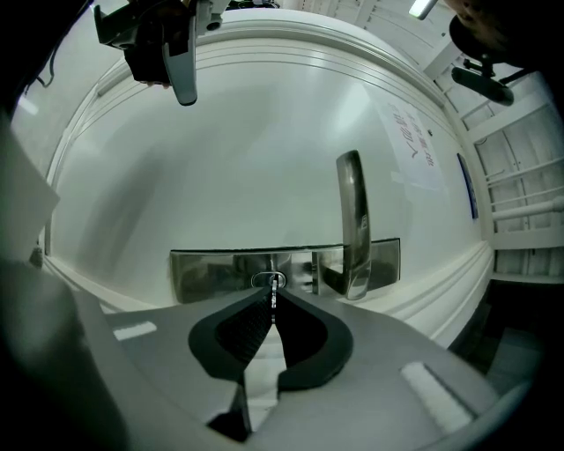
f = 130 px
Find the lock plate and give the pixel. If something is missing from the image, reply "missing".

211,273

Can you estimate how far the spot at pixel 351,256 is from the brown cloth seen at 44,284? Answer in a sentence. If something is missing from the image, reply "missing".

missing

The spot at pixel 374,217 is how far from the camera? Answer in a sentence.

The distance from the camera to the spot at pixel 374,217 is 179 millimeters.

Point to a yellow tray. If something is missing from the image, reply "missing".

missing

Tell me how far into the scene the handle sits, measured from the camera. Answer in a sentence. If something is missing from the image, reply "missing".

Seen from the camera, the handle lies at a depth of 106 millimeters.

